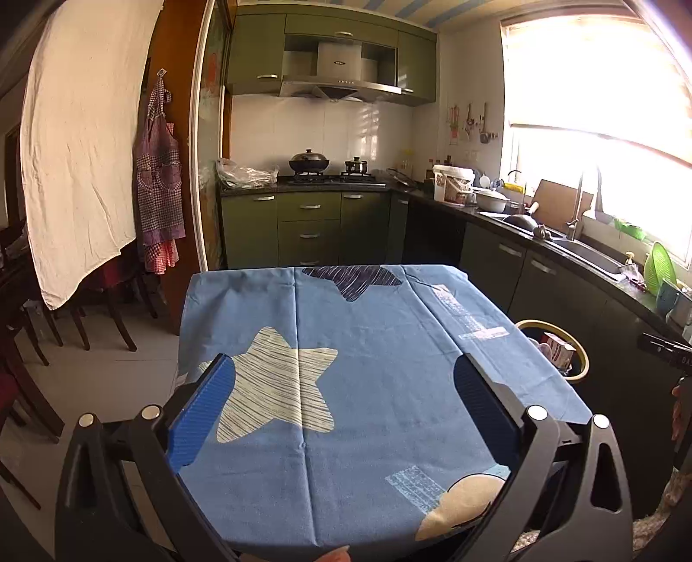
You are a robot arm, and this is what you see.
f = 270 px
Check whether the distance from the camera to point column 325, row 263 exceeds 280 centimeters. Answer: nope
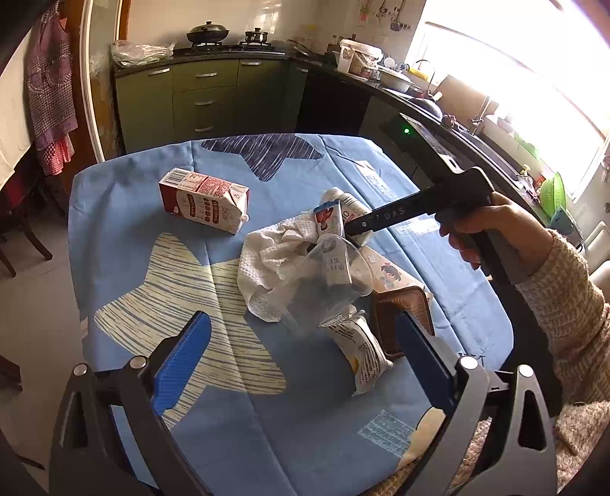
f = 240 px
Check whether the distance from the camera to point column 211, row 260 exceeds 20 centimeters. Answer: yep
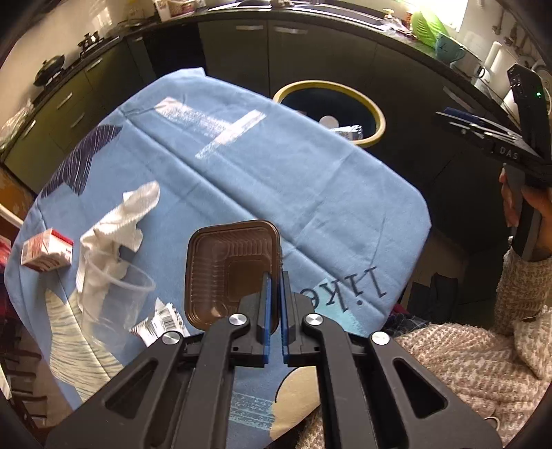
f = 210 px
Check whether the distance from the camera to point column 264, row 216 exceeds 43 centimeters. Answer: nope
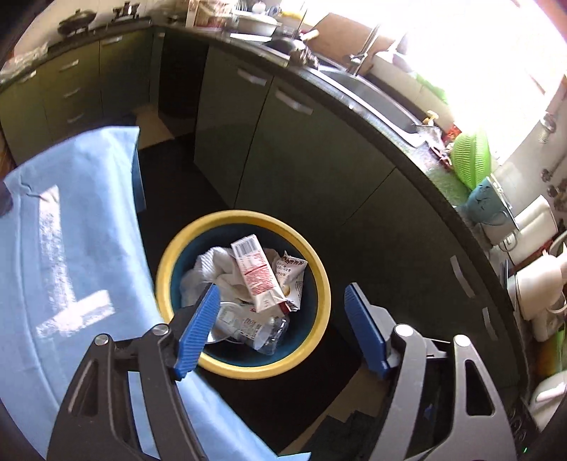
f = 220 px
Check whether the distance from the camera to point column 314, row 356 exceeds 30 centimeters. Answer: yep
